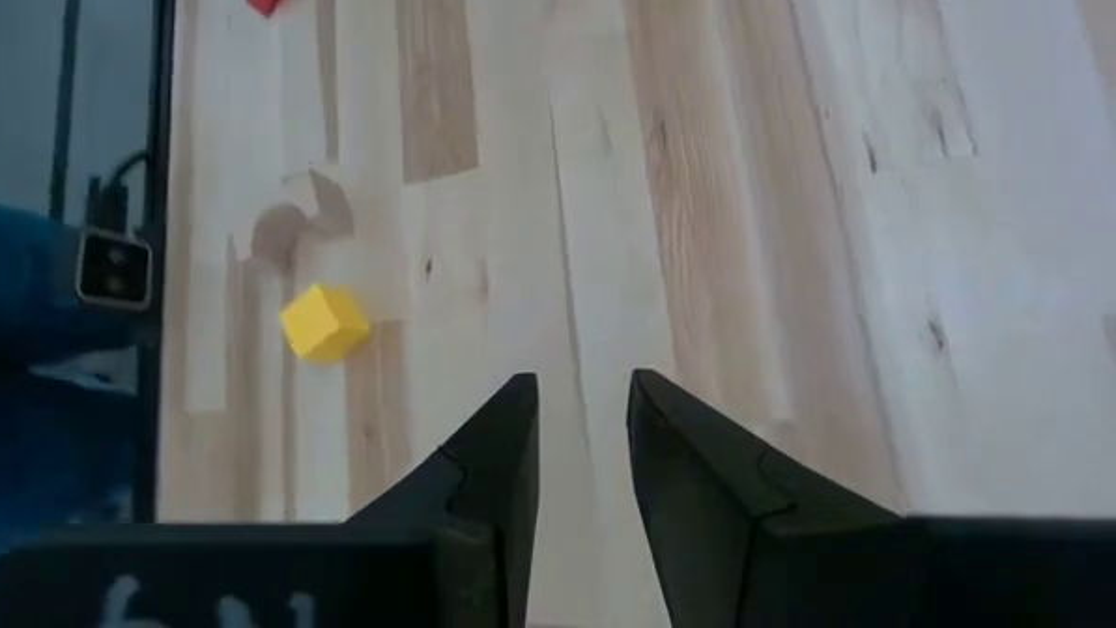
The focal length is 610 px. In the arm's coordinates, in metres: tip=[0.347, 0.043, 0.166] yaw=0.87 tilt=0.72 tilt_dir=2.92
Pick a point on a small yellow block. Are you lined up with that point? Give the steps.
Small yellow block: at (324, 322)
Spot straight below the gripper: (698, 435)
Gap right in the picture ≈ -0.176 m
Gap up in the picture ≈ 0.057 m
Picture right, in the arm's axes = (cos(yaw), sin(yaw)) = (cos(0.87), sin(0.87)) = (0.645, 0.764)
Picture up, in the arm's axes = (-sin(yaw), cos(yaw)) = (-0.764, 0.645)
Move = gap right × picture right + gap up × picture up = -0.176 × (0.645, 0.764) + 0.057 × (-0.764, 0.645) = (-0.157, -0.098) m
Goal = tip + move = (0.347, 0.043) + (-0.157, -0.098) = (0.190, -0.055) m
Distance to move = √((-0.157)² + (-0.098)²) = 0.185 m
Lined up (within 0.02 m)? 0.185 ≥ 0.02, so no
